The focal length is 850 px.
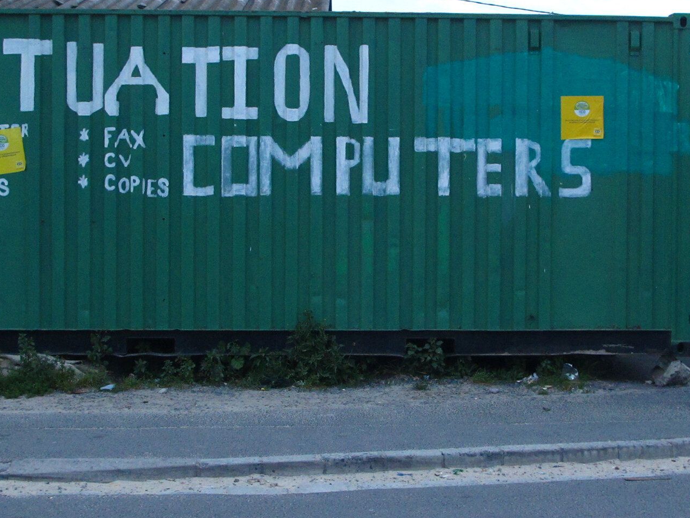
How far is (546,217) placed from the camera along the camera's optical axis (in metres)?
7.36

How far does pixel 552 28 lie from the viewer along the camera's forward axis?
720 cm

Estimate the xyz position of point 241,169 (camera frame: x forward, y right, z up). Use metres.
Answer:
(7.41, -0.90, 0.79)

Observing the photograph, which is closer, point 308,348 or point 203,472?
point 203,472

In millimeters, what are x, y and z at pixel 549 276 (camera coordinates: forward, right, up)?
(7393, 1797, -157)

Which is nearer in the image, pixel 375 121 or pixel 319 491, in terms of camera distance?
pixel 319 491

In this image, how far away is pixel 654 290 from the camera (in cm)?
736

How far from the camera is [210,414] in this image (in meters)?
6.77

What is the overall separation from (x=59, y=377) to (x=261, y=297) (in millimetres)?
1826

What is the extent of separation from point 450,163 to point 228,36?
2231mm

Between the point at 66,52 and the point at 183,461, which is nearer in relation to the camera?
the point at 183,461

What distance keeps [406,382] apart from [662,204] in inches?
108

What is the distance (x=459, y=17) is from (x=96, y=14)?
3.15 m

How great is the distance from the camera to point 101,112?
741cm

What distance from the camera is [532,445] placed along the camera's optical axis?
232 inches

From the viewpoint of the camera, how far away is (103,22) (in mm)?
7331

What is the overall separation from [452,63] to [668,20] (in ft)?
6.39

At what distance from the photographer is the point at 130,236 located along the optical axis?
7.48 m

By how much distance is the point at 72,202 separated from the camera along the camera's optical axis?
748 cm

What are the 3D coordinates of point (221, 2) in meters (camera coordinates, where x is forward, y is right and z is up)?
(9.80, -1.45, 3.00)

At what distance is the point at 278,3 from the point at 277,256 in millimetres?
3687
